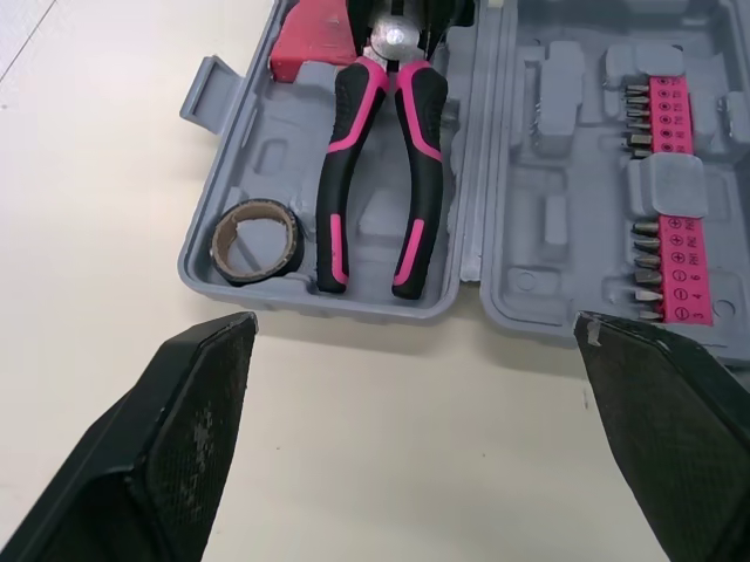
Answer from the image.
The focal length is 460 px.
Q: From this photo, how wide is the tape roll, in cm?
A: Approx. 4.0 cm
